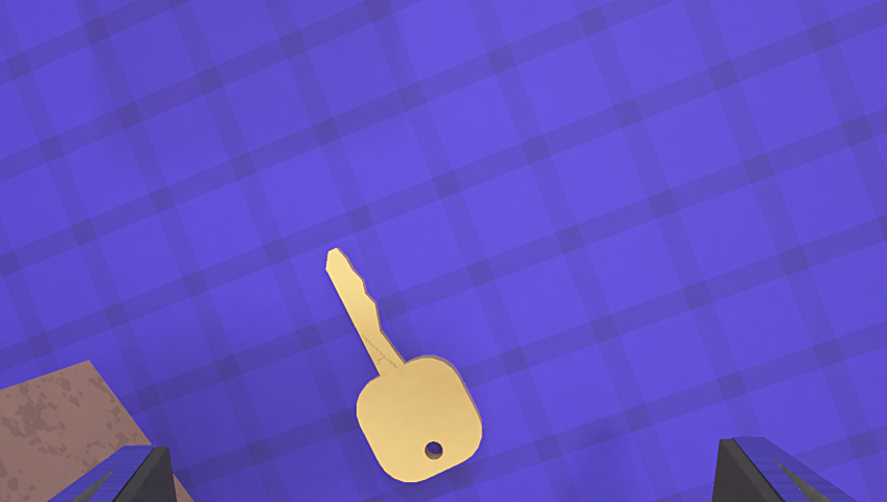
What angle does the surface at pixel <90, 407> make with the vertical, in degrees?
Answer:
Around 0 deg.
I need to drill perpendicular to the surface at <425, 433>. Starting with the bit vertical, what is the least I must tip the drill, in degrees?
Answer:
Around 0 deg.
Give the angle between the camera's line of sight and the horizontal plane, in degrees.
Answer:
Around 84 deg.
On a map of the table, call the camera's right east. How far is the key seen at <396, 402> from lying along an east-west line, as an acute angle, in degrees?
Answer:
Around 63 deg.
